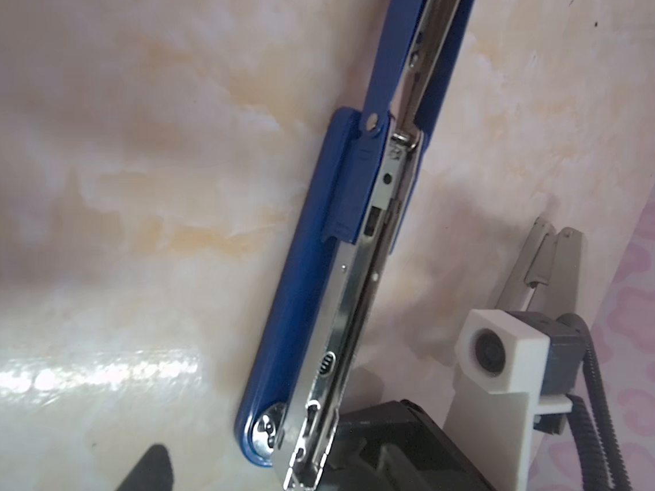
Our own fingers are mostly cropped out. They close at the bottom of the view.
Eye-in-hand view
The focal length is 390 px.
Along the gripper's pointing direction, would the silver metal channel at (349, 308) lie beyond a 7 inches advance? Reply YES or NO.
NO
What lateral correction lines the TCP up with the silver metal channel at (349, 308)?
right by 1.4 inches
